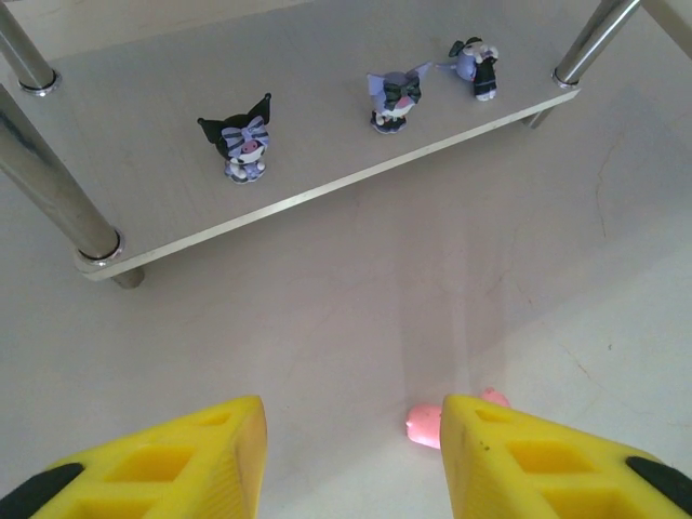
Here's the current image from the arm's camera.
Scanning the photo from its left edge to its right, does the centre come after or before the silver leg seen at <29, 162>? -> after
From the camera's angle, does the pink pig toy seen at <424, 418> head right if it's pushed at the silver leg seen at <29, 162>? -> no
Suppose the image is mirrored top-to-bottom; is the pink pig toy seen at <424, 418> then positioned higher in it than the silver leg seen at <29, 162>? -> yes
If the camera's view of one object were obstructed by the other after lining them up, which would be doing the obstructing, the pink pig toy seen at <424, 418> or the silver leg seen at <29, 162>? -> the silver leg
